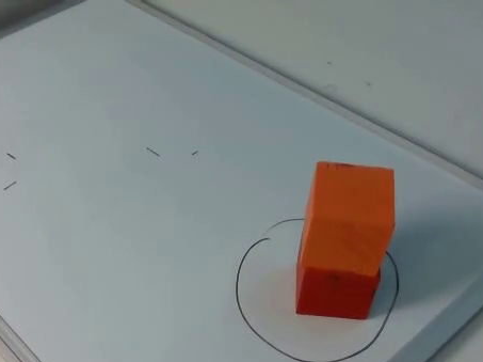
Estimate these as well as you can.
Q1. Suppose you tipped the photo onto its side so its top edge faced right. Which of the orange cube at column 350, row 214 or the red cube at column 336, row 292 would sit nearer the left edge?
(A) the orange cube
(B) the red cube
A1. B

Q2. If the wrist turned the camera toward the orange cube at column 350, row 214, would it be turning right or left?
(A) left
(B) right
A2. B

